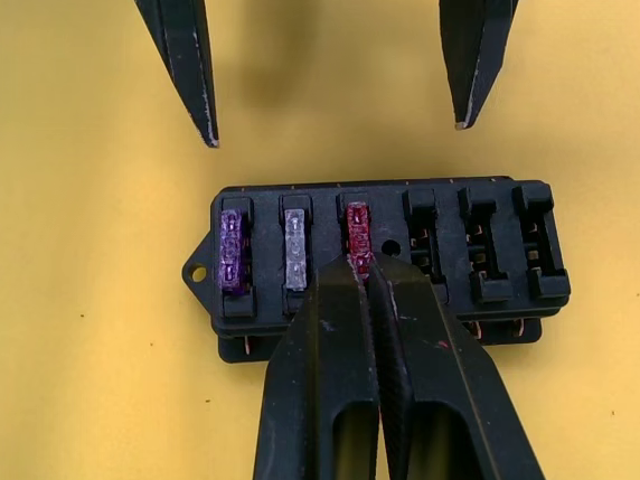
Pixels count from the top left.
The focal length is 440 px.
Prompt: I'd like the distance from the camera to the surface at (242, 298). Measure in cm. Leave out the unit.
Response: 10.6

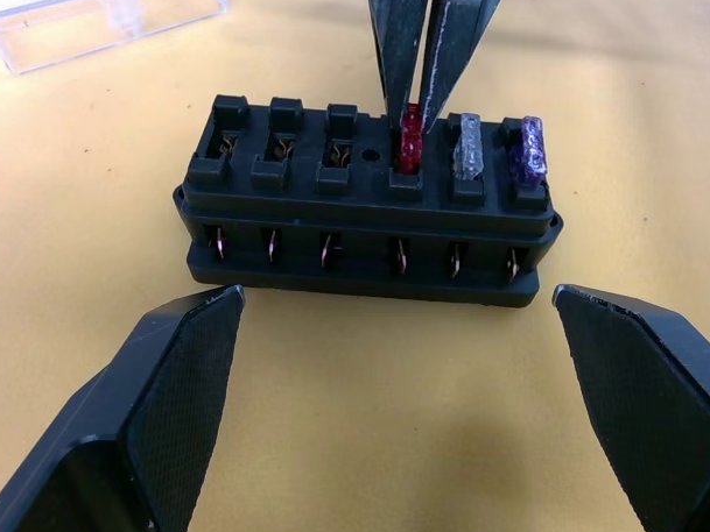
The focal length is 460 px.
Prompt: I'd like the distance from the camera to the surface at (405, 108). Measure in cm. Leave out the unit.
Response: 11.7

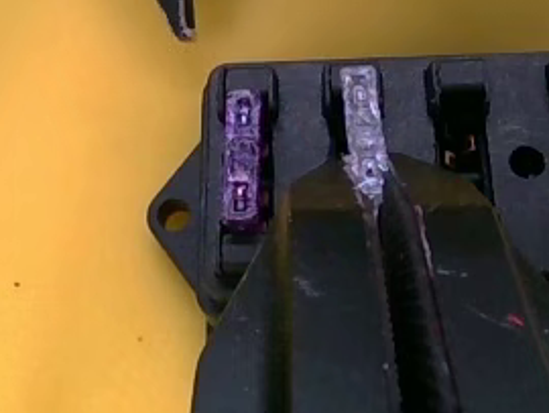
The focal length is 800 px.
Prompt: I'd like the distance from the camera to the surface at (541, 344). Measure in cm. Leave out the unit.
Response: 6.7

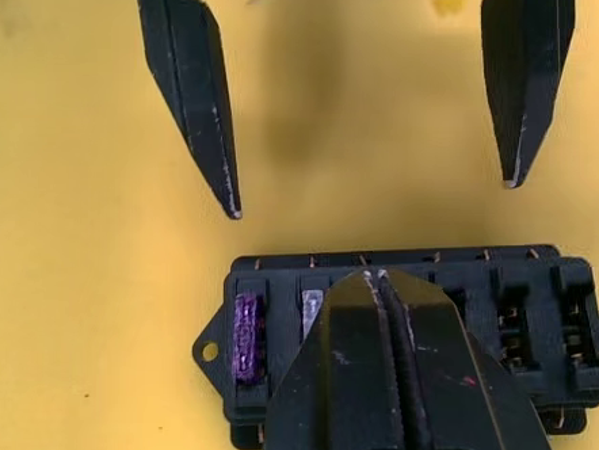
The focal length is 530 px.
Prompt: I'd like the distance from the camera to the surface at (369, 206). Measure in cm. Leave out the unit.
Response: 16.2

